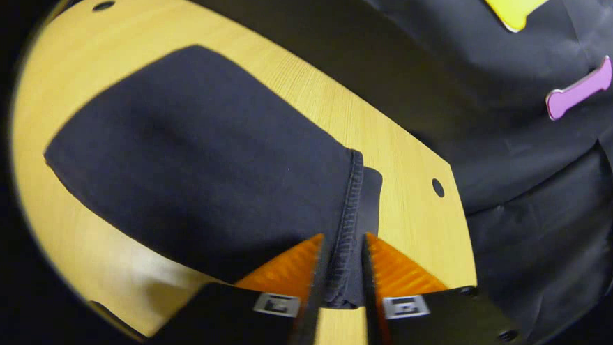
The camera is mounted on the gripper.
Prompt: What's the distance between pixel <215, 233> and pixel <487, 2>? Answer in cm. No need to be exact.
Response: about 49 cm

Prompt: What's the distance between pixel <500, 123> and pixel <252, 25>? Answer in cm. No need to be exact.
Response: about 61 cm

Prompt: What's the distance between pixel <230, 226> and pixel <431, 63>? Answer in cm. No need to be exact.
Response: about 40 cm

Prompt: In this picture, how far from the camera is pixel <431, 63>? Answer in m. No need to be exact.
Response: about 0.30 m

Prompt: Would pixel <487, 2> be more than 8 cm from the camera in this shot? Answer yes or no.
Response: yes

